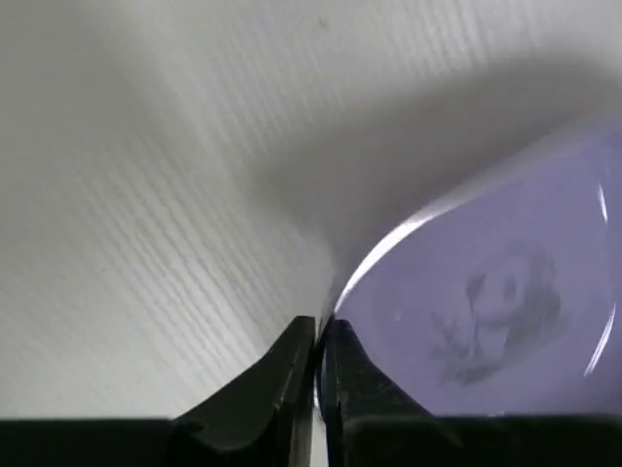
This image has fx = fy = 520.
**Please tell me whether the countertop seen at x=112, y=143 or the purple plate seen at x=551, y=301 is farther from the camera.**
purple plate

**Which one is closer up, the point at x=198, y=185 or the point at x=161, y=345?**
point at x=198, y=185

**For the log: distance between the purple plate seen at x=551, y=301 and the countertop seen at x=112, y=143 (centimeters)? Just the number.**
15.3

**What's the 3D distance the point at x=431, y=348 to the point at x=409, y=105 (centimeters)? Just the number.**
8.5

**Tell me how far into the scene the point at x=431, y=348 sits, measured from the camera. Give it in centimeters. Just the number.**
18.3

